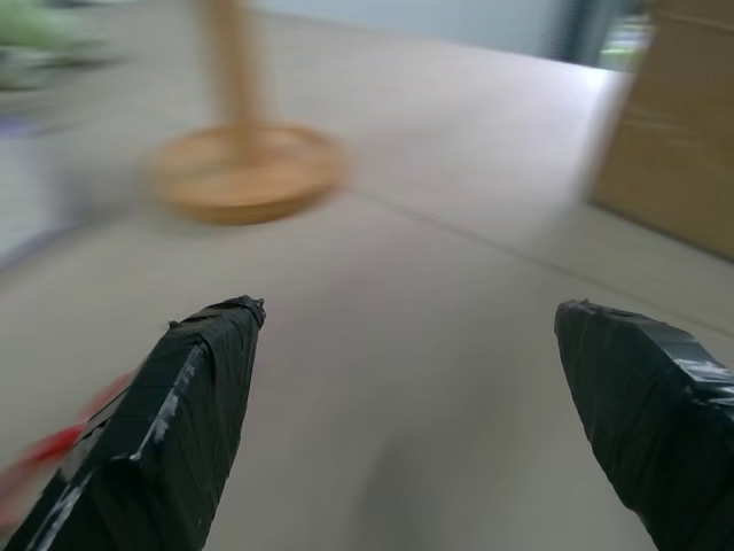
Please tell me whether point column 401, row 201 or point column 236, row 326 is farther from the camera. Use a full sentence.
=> Of point column 401, row 201 and point column 236, row 326, the camera is farther from point column 401, row 201.
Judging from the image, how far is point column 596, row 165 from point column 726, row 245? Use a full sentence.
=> The estimated distance from point column 726, row 245 to point column 596, row 165 is 3.3 inches.
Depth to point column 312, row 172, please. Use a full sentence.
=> Point column 312, row 172 lies at roughly 11.5 inches from the camera.
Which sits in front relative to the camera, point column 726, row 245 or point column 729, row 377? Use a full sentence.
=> Of point column 726, row 245 and point column 729, row 377, the one in front from the camera's view is point column 729, row 377.
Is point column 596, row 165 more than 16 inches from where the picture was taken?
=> No.
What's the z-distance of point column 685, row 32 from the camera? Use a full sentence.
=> The depth of point column 685, row 32 is 8.6 inches.
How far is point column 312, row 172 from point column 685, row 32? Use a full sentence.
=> distance from point column 312, row 172 to point column 685, row 32 is roughly 8.3 inches
